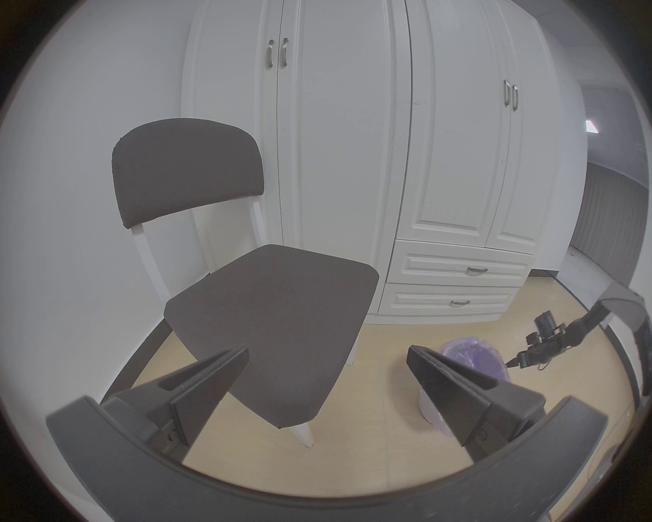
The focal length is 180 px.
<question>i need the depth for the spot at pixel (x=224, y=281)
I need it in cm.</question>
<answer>36.3 cm</answer>
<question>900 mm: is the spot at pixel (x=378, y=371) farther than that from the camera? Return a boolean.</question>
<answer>False</answer>
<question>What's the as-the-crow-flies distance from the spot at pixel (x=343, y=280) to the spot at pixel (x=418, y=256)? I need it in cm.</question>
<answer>38.9 cm</answer>
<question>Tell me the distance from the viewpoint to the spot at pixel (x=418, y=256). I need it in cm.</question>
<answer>61.0 cm</answer>
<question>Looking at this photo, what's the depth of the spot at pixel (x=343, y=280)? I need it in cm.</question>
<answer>38.1 cm</answer>
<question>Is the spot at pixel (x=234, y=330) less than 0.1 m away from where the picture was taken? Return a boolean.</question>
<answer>False</answer>
